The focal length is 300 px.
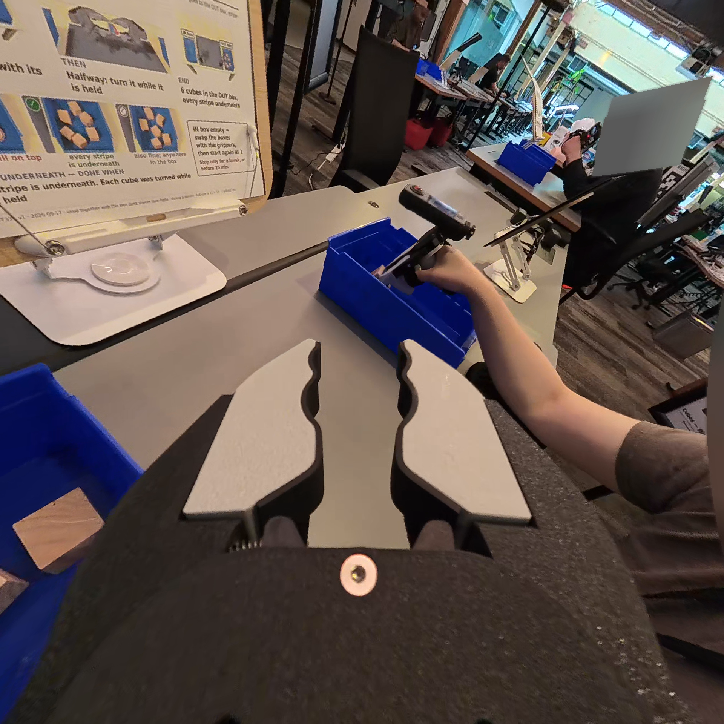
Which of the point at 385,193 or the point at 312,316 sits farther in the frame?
the point at 385,193

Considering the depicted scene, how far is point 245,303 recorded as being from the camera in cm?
47.0

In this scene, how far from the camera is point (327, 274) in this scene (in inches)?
20.65

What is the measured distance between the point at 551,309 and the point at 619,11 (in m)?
6.88

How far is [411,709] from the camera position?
0.122 feet

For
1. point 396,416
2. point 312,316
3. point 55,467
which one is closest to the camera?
point 55,467

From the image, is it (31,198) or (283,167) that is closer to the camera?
(31,198)

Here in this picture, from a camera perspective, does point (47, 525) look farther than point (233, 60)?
No

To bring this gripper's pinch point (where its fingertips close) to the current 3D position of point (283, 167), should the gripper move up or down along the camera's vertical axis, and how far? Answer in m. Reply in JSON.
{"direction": "up", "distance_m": 0.636}

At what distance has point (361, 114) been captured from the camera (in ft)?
4.00

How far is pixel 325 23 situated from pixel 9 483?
106.7 centimetres

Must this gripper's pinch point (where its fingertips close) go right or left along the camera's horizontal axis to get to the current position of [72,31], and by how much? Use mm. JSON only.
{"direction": "left", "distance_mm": 202}

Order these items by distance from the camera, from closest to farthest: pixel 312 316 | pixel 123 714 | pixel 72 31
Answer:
pixel 123 714, pixel 72 31, pixel 312 316

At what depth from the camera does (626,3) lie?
14.371 ft

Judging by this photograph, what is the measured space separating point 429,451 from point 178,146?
37.4cm

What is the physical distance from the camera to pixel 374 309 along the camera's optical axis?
0.51 metres

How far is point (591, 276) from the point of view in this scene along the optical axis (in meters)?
1.91

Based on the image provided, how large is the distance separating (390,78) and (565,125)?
5.25m

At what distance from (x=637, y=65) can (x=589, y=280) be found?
564.7 cm

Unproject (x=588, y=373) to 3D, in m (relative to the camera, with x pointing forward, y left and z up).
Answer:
(2.377, -1.772, -0.093)

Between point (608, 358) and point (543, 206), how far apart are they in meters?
1.79

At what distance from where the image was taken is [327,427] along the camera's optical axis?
40.1 cm

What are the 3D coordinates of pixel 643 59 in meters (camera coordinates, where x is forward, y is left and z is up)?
(4.631, -4.292, 4.608)

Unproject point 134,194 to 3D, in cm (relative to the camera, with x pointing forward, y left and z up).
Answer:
(27.9, 20.9, 15.3)

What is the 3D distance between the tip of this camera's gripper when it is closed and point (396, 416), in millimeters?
331

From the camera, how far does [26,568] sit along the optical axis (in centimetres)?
22.7

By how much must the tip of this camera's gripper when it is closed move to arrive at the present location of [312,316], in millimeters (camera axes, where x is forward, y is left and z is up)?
(368, 82, 69)
